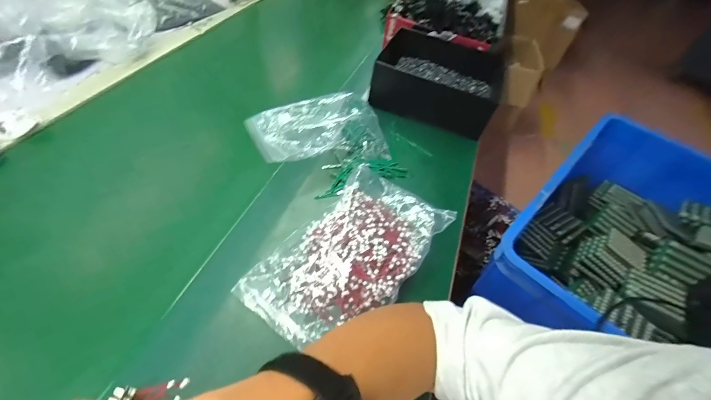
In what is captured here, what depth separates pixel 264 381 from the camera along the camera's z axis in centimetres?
17.2

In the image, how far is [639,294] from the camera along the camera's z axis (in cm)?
52.0

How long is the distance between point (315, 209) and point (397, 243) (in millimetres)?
138

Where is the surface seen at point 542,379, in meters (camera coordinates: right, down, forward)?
(0.126, 0.121, 0.206)

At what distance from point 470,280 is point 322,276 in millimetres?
577

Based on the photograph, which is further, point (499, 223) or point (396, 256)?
point (499, 223)

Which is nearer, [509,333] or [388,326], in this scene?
[509,333]

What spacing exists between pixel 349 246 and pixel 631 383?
25.3 centimetres

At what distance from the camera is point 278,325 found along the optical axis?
0.338m

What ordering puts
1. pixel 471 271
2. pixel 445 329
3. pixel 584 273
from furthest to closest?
pixel 471 271, pixel 584 273, pixel 445 329

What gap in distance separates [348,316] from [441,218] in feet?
0.551

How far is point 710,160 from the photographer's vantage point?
77.5 centimetres

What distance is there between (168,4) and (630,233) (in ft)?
4.099

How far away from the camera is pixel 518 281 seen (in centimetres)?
48.9

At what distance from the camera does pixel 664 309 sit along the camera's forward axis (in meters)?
0.494

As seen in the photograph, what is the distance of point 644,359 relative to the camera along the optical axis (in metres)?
0.188

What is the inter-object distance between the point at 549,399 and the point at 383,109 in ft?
1.768

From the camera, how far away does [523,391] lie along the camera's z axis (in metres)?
0.208

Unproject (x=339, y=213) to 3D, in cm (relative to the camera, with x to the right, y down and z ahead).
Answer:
(-2.0, 1.8, 39.2)

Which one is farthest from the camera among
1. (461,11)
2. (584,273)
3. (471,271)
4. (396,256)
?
(471,271)

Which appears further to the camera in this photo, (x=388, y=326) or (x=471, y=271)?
(x=471, y=271)

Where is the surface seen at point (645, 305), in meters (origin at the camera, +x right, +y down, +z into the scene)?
(0.471, 0.172, 0.497)

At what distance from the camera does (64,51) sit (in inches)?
23.81
